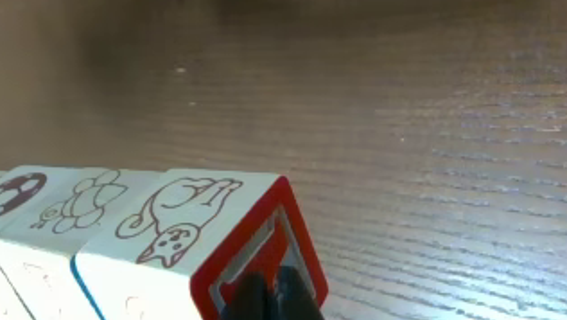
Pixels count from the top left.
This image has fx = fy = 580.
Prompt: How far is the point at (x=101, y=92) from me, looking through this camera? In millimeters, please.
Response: 311

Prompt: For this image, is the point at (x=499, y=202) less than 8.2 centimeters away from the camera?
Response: no

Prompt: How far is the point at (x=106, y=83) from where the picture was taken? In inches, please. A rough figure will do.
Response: 12

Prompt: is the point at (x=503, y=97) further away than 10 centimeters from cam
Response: yes

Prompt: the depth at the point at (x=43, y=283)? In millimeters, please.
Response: 118

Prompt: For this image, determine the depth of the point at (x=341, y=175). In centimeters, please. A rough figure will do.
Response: 23

